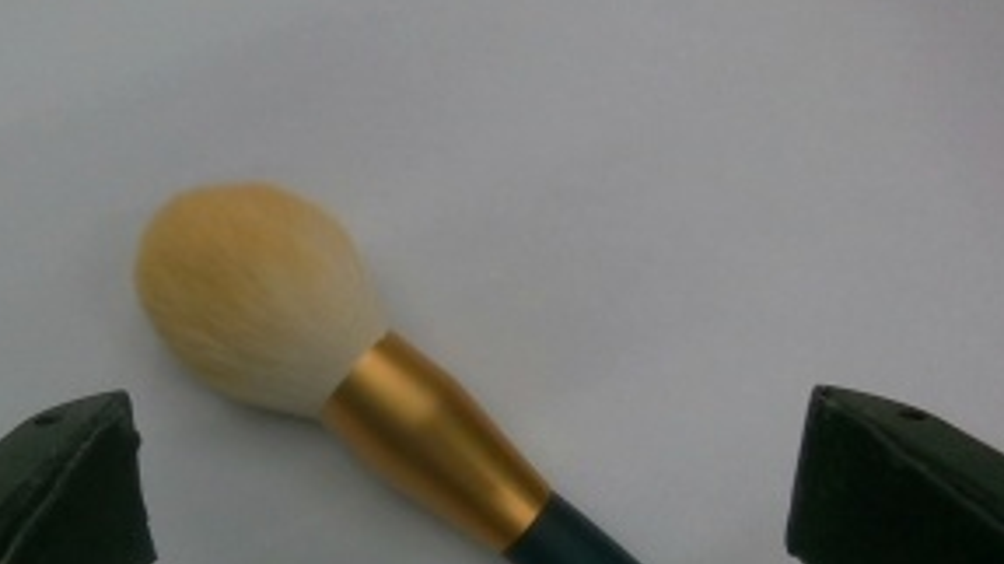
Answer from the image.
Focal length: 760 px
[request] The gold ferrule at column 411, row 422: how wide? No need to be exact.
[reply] About 2 cm
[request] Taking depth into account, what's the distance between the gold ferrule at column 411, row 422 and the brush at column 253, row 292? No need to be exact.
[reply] About 4 cm
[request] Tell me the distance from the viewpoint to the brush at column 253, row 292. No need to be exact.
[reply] About 14 cm
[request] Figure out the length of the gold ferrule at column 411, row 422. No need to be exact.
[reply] About 5 cm
